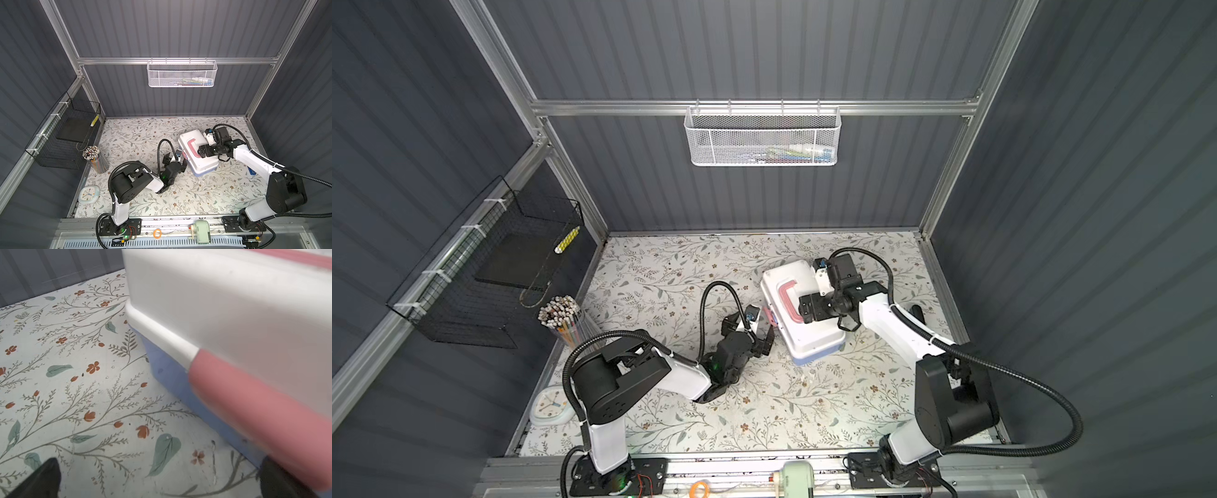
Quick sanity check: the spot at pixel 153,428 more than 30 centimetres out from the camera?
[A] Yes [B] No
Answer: [B]
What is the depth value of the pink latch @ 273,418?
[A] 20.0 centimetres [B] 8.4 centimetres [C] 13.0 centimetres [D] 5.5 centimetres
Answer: [B]
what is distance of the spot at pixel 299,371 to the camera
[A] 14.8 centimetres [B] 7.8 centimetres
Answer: [B]
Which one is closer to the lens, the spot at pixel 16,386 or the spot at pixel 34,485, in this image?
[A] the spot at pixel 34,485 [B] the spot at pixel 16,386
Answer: [A]
